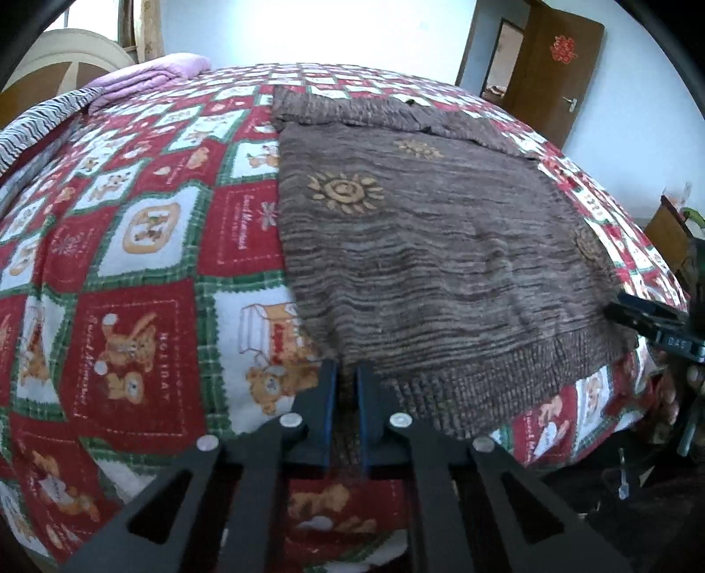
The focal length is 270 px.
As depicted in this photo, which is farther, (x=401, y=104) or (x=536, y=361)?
(x=401, y=104)

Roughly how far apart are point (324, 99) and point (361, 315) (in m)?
0.378

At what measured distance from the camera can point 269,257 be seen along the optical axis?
151mm

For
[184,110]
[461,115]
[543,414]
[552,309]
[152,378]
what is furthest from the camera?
[461,115]

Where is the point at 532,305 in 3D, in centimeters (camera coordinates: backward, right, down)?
(-16.2, 13.7, 0.3)

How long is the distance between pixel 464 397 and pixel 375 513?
7.6 cm

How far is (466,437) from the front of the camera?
0.386ft

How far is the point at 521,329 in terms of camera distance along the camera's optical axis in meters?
0.150

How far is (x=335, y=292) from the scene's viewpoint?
0.466 feet

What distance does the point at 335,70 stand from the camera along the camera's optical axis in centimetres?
71.8

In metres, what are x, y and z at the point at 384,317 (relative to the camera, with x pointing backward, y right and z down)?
(-0.139, 0.021, 0.009)

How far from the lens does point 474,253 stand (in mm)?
174

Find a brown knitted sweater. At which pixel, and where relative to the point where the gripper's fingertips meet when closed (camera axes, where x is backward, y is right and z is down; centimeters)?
(423, 247), offset (-3.6, 5.1, -6.9)

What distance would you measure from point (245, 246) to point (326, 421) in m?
0.118

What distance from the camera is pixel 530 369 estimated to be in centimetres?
14.1

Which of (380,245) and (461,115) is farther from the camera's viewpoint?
(461,115)

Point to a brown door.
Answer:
[551,75]

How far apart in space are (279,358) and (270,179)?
145 millimetres

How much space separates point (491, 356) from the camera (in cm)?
13.9
